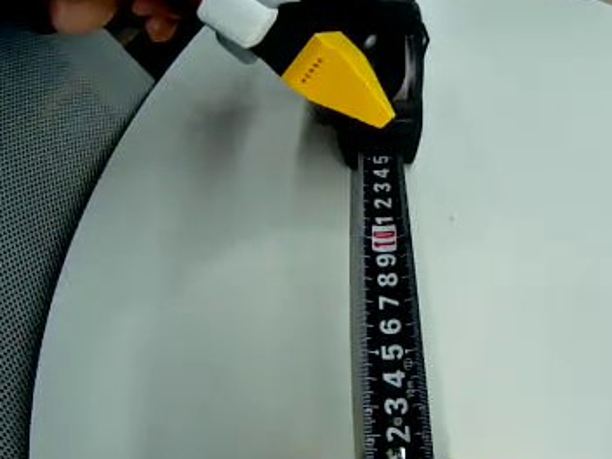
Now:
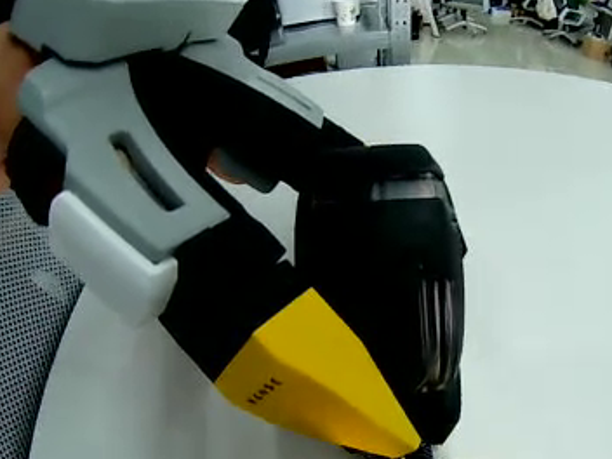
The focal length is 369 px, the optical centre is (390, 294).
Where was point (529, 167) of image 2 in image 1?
[499, 39]
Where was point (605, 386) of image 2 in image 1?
[539, 156]
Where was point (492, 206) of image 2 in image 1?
[465, 56]
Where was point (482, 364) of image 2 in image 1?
[446, 131]
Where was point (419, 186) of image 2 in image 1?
out of view
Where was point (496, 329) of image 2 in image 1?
[457, 115]
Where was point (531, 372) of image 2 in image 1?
[481, 139]
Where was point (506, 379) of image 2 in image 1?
[462, 140]
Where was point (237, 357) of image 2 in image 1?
[302, 47]
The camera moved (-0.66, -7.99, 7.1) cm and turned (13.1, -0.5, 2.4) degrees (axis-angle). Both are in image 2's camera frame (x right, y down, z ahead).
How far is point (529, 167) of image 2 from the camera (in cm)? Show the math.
Match in image 1: (499, 39)
Lens distortion: too large to triangulate
Depth ≈ 24.6 cm
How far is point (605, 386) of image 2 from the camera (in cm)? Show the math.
Match in image 1: (539, 156)
Lens distortion: too large to triangulate
Depth ≈ 13.9 cm
